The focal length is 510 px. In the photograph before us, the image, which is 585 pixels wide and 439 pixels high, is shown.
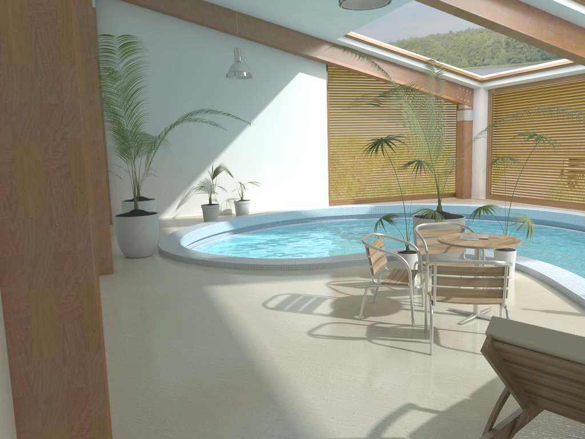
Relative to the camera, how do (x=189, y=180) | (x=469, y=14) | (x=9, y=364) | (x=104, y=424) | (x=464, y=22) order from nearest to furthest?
1. (x=9, y=364)
2. (x=104, y=424)
3. (x=469, y=14)
4. (x=189, y=180)
5. (x=464, y=22)

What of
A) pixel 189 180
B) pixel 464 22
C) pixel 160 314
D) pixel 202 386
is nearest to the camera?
pixel 202 386

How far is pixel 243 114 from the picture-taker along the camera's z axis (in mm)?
12320

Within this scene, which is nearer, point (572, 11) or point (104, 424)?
point (104, 424)

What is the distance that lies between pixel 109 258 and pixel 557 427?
17.9 ft

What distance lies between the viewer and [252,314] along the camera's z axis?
15.9ft

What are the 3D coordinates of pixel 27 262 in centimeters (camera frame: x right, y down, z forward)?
(-90, 14, 173)

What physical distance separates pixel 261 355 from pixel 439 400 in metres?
1.37

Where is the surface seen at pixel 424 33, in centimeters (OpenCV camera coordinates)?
(497, -699, 1905)

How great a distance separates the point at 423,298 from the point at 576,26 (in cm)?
665

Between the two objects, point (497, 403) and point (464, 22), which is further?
point (464, 22)

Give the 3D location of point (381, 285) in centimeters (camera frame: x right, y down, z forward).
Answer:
(79, 59, 450)

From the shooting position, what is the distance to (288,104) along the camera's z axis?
12677 millimetres

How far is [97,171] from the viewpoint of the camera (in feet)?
21.1

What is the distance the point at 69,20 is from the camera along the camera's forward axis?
5.51ft

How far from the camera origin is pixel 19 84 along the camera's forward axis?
1653mm

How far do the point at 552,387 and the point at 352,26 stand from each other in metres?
10.3

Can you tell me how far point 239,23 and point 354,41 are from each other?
9.29 ft

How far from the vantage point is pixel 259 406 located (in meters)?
3.13

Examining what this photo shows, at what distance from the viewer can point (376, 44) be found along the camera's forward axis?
489 inches

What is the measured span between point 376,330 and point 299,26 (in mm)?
9276

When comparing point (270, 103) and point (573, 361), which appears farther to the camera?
point (270, 103)

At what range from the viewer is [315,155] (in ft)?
42.9
